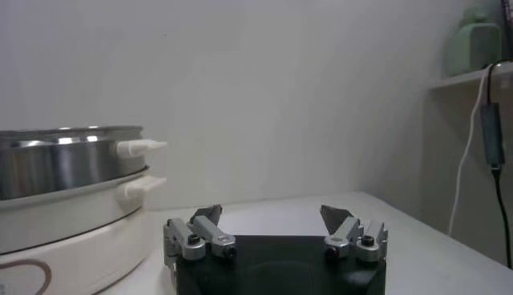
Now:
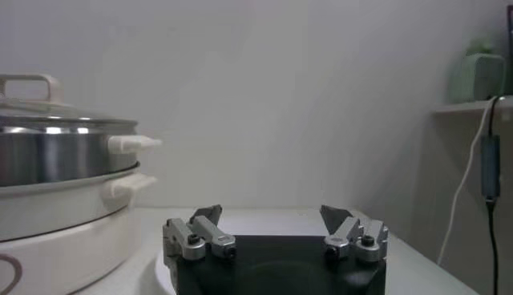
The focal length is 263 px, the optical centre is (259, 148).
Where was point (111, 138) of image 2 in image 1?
[119, 143]
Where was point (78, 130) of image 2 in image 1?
[88, 138]
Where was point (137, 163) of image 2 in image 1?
[146, 165]
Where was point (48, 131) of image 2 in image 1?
[60, 141]
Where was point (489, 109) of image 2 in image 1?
[486, 77]
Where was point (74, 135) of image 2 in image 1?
[84, 143]
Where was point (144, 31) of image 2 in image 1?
[138, 37]
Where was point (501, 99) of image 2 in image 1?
[498, 65]
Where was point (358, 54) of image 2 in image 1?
[351, 37]
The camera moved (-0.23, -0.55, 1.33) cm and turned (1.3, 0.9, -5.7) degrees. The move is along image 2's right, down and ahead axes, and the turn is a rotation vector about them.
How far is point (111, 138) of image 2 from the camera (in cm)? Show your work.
Match in image 1: (119, 143)
Lens distortion: small
With the camera's turn undone = (119, 143) rotated by (-1.3, -0.9, 5.7) degrees = (115, 135)
Parallax in x = 115 - 111 = 4 px, too small to triangulate
Depth ≈ 35.5 cm
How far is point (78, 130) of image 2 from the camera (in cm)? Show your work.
Match in image 1: (88, 138)
Lens distortion: small
With the camera's turn undone = (88, 138) rotated by (-1.3, -0.9, 5.7) degrees = (84, 127)
Parallax in x = 84 - 78 = 6 px, too small to triangulate
Depth ≈ 31.7 cm
